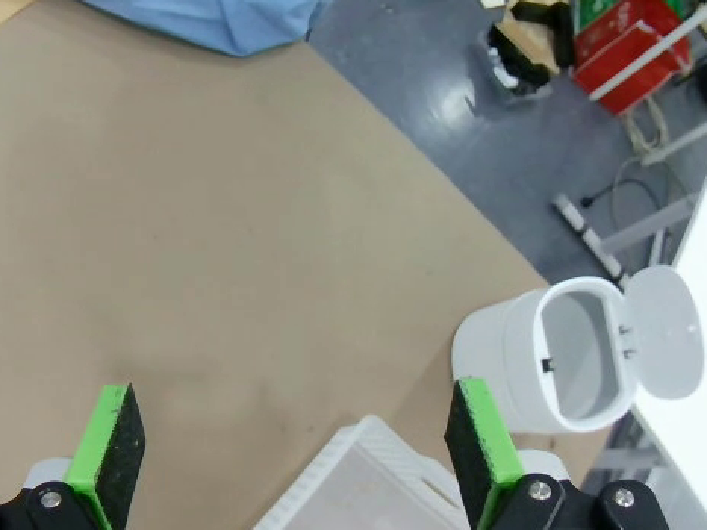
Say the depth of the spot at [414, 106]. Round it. 173 cm.
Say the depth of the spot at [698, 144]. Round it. 237 cm.
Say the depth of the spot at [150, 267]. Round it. 47 cm.
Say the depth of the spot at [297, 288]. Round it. 51 cm.
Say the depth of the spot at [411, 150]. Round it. 60 cm.
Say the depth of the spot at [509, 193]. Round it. 178 cm.
